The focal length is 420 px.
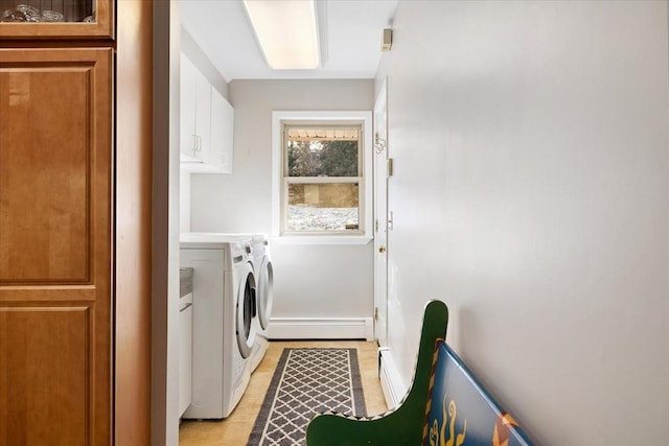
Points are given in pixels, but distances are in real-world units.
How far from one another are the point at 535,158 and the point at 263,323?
2733 millimetres

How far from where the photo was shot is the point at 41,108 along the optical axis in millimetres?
1269

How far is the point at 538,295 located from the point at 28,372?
1.42m

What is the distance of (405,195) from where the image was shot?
2.18 meters

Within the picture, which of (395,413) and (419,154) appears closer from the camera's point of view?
(395,413)

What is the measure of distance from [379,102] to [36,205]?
102 inches

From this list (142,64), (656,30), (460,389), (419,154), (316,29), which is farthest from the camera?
(316,29)

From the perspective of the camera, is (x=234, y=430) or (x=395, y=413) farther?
(x=234, y=430)

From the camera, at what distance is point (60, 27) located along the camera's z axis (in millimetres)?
1279

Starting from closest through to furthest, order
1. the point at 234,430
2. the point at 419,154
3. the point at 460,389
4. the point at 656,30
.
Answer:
the point at 656,30
the point at 460,389
the point at 419,154
the point at 234,430

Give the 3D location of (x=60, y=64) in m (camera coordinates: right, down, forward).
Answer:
(-0.83, -0.48, 1.27)

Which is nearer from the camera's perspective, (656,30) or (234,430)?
(656,30)

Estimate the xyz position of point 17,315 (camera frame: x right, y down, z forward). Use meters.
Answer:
(-0.95, 0.28, 1.26)

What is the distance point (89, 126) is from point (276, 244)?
2.61 metres

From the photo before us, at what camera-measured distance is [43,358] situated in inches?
49.9

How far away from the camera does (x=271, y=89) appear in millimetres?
3859

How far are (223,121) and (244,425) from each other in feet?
7.52

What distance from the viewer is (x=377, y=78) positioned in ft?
11.8

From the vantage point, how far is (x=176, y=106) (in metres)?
1.58

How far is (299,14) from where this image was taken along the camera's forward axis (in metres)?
2.47

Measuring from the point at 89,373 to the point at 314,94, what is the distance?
10.3 ft

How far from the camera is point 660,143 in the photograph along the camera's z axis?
43cm

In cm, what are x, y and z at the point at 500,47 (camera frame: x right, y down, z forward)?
(35, -37, 89)
